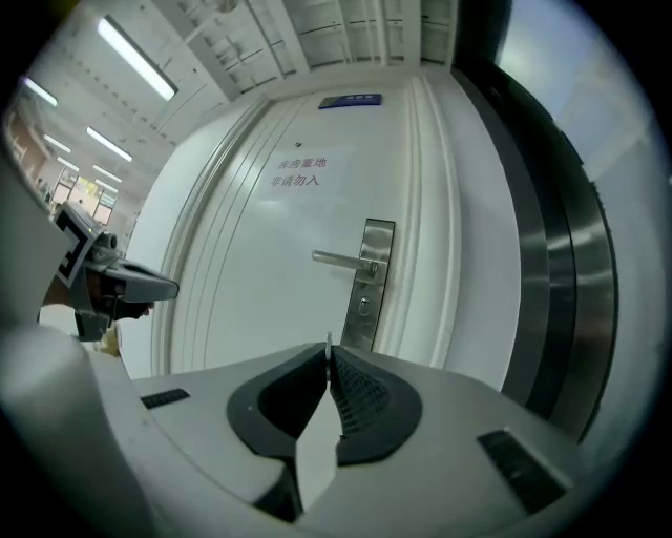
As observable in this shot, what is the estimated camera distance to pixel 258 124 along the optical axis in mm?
667

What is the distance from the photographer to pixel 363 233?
0.377 metres

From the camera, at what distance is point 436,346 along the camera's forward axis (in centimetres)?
24.1

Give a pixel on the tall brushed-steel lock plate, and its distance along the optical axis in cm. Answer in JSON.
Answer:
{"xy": [370, 278], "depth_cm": 34.3}

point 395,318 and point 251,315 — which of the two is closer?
point 395,318

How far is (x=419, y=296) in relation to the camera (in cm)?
28.0

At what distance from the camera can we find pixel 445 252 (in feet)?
0.905

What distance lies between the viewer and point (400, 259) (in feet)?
1.085

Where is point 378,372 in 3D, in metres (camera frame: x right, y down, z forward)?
(0.025, 0.060, 0.078)

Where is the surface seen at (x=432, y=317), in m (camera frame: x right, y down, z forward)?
(0.180, 0.097, 0.259)

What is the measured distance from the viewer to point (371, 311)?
1.070 feet

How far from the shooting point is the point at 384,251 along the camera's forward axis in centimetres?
34.9

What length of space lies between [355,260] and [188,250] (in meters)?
0.705

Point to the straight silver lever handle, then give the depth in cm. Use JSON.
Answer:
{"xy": [341, 260], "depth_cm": 30.8}

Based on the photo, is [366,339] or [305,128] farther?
[305,128]

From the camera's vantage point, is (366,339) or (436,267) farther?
(366,339)

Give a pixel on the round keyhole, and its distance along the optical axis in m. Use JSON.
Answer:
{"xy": [364, 306], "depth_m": 0.332}

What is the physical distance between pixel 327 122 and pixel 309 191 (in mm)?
380

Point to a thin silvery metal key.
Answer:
(329,342)

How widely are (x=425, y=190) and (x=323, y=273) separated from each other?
31.6cm

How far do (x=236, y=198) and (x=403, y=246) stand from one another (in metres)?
0.603
